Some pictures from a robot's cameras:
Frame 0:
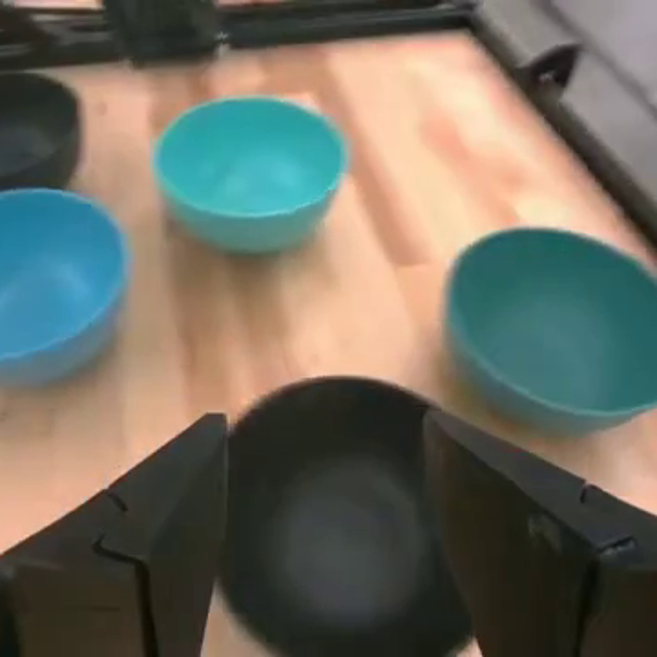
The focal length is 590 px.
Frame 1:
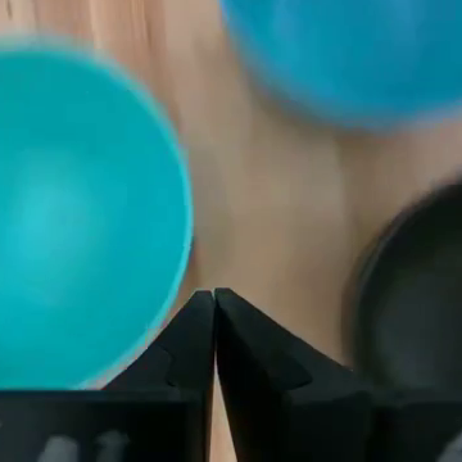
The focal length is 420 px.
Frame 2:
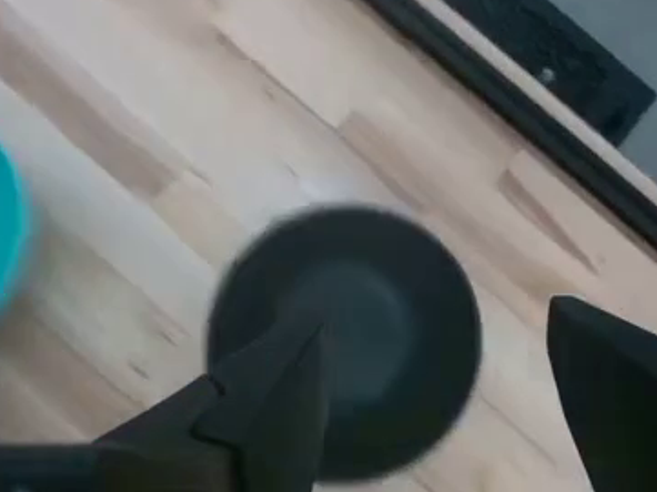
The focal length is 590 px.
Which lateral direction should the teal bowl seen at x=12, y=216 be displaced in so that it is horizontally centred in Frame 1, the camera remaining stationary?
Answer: right
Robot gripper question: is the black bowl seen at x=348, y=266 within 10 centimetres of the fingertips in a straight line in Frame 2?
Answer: no
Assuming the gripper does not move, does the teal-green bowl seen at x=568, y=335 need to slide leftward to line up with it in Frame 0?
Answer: yes
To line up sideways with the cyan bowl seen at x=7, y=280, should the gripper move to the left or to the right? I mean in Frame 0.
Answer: left
